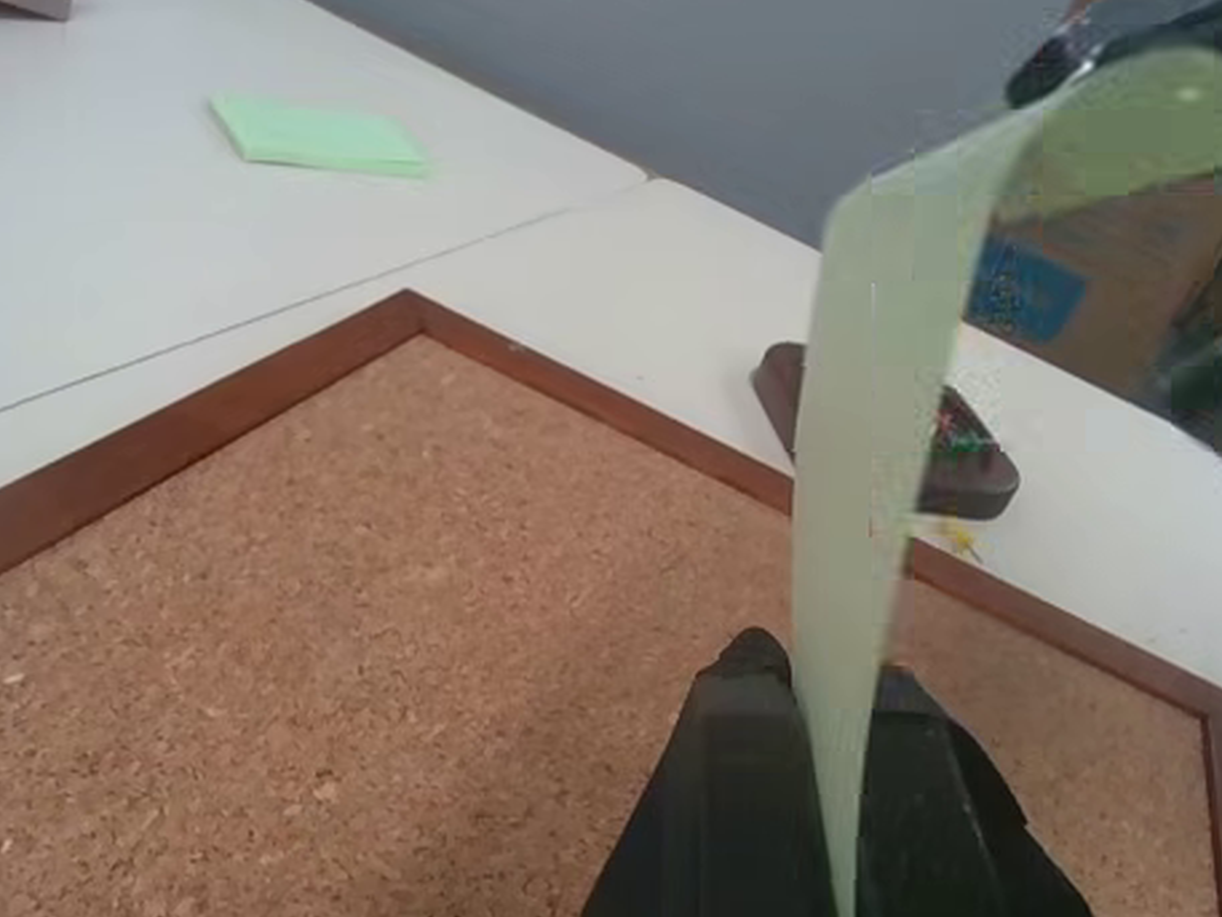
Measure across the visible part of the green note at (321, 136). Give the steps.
True span ≈ 8.2 cm
Opposite edges: (225, 126), (417, 146)
Span in the image = sqrt((417 - 225)^2 + (146 - 126)^2) = 193 px
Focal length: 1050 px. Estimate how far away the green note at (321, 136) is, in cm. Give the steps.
Depth = focal length * true span / span in the image = 1050 * 8.2 / 193 = 44.6 cm
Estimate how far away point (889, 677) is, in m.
0.08
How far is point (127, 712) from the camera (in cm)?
18.3
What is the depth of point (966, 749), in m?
0.07
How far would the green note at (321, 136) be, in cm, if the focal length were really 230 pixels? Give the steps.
Depth = focal length * true span / span in the image = 230 * 8.2 / 193 = 9.8 cm
